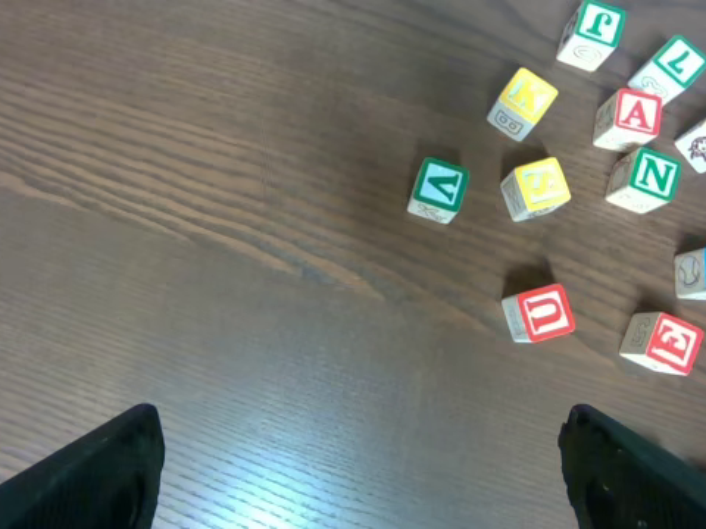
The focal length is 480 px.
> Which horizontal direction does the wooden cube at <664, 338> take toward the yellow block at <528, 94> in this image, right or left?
left
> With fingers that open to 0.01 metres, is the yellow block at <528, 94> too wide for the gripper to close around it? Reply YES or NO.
YES
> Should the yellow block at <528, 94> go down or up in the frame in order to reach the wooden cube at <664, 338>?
down
